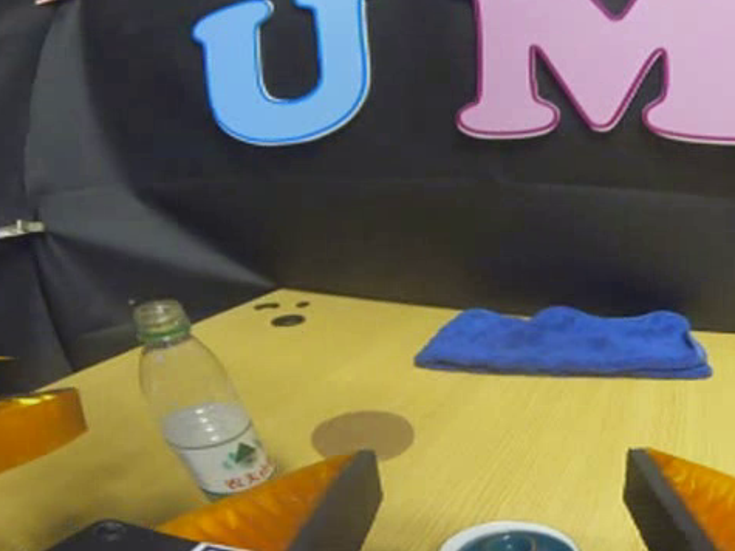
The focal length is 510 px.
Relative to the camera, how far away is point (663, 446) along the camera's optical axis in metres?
0.359

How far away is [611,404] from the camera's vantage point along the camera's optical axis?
0.445m

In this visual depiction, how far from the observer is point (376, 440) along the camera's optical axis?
1.477 feet

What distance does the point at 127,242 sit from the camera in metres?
0.877

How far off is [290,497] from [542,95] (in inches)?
21.44

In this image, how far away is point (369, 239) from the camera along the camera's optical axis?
727mm

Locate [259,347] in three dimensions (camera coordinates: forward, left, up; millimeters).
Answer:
(696, 159, -114)

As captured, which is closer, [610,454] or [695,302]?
[610,454]

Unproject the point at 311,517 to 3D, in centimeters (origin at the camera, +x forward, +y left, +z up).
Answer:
(10.6, 1.7, -6.5)

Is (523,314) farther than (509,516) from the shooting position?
Yes

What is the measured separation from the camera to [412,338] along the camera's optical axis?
0.673m

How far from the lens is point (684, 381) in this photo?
45.6cm

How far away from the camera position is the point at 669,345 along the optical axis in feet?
1.645

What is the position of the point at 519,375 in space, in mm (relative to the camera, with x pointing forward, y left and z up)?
(538, -171, -132)

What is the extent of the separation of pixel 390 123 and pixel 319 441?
445 mm

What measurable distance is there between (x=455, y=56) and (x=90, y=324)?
83.5cm

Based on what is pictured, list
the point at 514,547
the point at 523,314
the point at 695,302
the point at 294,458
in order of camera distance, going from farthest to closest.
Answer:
the point at 523,314 > the point at 695,302 > the point at 294,458 > the point at 514,547

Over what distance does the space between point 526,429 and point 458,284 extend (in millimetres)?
305

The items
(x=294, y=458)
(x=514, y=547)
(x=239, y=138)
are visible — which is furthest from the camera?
(x=239, y=138)

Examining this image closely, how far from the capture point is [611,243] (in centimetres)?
55.3

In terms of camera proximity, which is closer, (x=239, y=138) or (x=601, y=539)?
(x=601, y=539)

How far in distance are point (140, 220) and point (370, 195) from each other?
0.485m

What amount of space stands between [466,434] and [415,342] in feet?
0.742
